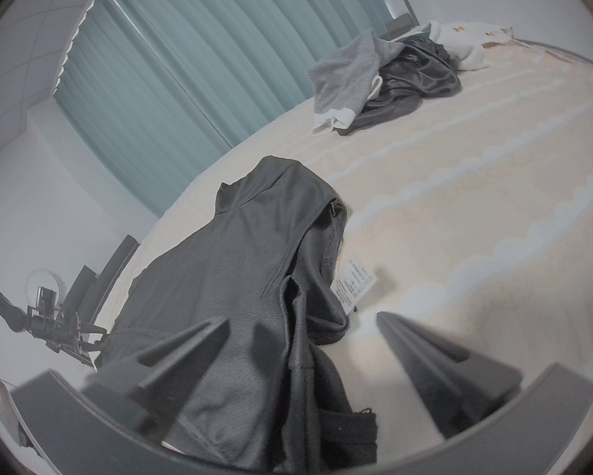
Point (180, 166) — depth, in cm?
Looks like 167.4 cm.
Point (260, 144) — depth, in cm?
The camera is 63.3 cm from point (260, 144).
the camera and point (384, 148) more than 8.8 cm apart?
yes
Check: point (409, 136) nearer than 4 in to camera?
no
